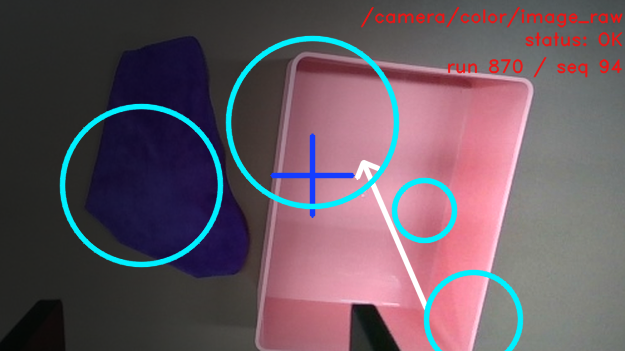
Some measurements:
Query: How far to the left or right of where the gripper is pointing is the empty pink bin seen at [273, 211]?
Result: Right by 44 mm
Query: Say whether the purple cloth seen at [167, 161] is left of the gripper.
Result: Yes
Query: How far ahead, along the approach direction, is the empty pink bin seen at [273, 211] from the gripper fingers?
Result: 334 mm
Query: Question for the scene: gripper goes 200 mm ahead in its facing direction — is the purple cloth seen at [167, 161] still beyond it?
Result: Yes
